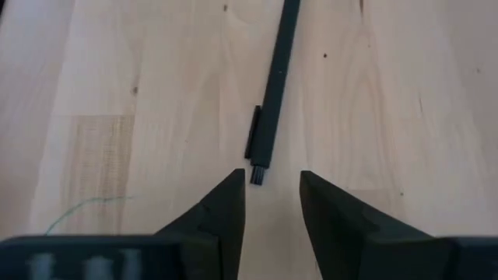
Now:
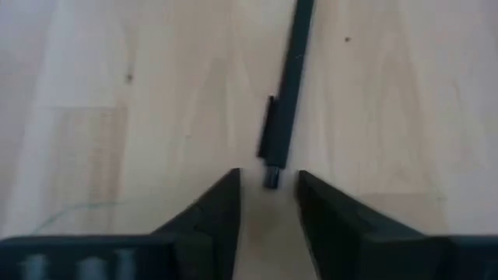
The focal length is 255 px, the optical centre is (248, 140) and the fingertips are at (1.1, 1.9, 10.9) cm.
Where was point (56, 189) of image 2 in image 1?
[73, 186]
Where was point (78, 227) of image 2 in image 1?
[93, 218]
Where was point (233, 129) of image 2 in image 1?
[225, 134]
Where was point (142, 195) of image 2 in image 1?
[147, 191]
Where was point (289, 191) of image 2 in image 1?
[272, 188]
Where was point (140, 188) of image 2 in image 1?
[146, 185]
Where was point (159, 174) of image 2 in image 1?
[162, 173]
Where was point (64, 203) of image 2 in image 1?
[80, 197]
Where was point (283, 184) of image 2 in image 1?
[266, 182]
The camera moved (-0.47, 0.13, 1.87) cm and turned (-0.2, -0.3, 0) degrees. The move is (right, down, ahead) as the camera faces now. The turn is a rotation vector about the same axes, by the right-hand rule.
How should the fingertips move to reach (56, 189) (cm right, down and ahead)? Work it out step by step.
In image 1: (73, 186)
Lens distortion: small
Corrected for the turn = (73, 186) rotated by (0.2, 0.3, 0) degrees = (75, 185)
Shift in x = 75 - 56 = 19 px
Pixels from centre = 75 - 248 = -173 px
Depth = (focal length * move right - pixels from centre * move ahead) / shift = (255 * (-0.47) - (-173) * 1.87) / 19 = (-119.85 - (-323.51)) / 19 = 203.66 / 19 = 10.7 cm
Right of the camera ~ -8.2 cm
Down from the camera ~ 2.1 cm
From the fingertips = (right, down, depth) - fingertips = (-8.2, 2.1, 10.7) - (1.1, 1.9, 10.9) = (-9.3, 0.2, -0.2) cm
If I closed now, would that point be between the fingertips? no
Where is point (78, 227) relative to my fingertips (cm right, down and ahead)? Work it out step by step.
In image 1: (93, 218)
Lens distortion: small
Corrected for the turn = (93, 218) rotated by (0.2, 0.3, 0) degrees = (95, 217)
Shift in x = 95 - 78 = 17 px
Pixels from centre = 95 - 248 = -153 px
Depth = (focal length * move right - pixels from centre * move ahead) / shift = (255 * (-0.47) - (-153) * 1.87) / 17 = (-119.85 - (-286.11)) / 17 = 166.26 / 17 = 9.8 cm
Right of the camera = (x - centre x) * depth / focal length = (78 - 248) * 9.8 / 255 = -6.5 cm
Down from the camera = (y - centre y) * depth / focal length = (227 - 140) * 9.8 / 255 = 3.3 cm
From the fingertips = (right, down, depth) - fingertips = (-6.5, 3.3, 9.8) - (1.1, 1.9, 10.9) = (-7.6, 1.4, -1.1) cm
If I closed now, would that point be between the fingertips? no
